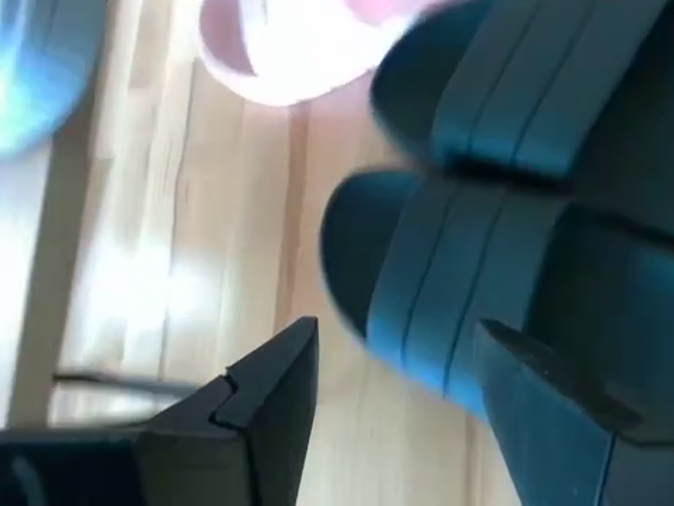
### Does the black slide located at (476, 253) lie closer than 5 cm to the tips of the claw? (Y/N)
N

